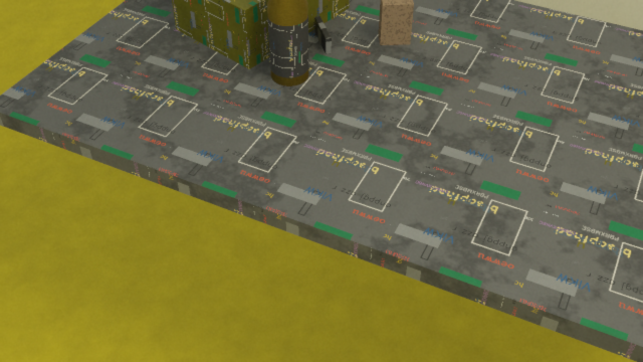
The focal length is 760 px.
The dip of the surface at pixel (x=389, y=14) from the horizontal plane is 90°.
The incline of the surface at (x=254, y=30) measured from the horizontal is 90°.
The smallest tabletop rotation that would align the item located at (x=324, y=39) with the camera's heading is 15°.
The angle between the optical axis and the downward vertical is 46°.
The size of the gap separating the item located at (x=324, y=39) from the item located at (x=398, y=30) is 7.8 centimeters.
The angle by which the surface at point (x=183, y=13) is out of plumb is 0°.
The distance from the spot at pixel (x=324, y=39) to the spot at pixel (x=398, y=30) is 11.3 centimeters.
